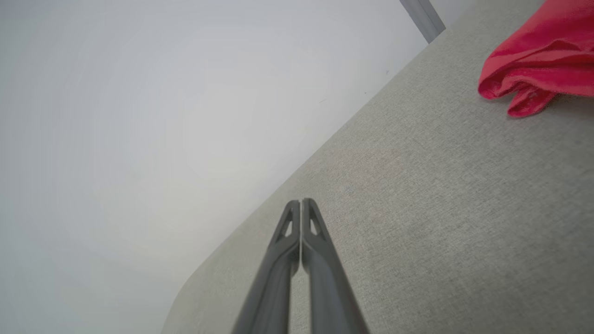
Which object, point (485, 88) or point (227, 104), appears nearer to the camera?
point (485, 88)

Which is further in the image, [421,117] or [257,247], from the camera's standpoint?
[257,247]

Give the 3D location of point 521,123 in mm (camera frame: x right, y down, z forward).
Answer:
(173, -33, 169)

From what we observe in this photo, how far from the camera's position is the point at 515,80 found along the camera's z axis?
6.28 inches

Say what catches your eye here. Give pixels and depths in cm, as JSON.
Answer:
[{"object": "garment", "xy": [538, 60], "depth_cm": 14.2}]

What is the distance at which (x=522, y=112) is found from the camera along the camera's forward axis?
0.168 m

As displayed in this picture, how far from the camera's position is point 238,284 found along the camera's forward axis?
0.362 metres

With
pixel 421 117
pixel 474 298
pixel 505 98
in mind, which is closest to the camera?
pixel 474 298

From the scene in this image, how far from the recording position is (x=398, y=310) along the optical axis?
169 millimetres

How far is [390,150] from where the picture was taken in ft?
0.885

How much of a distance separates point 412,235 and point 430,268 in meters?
0.029

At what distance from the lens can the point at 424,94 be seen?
285 mm

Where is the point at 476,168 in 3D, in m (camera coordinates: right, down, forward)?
(0.144, 0.002, 0.180)

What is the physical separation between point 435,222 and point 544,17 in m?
0.164

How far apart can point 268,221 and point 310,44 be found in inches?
13.65

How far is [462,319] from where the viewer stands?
0.457 feet

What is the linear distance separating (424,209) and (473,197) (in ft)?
0.121

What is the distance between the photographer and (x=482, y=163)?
0.582 feet
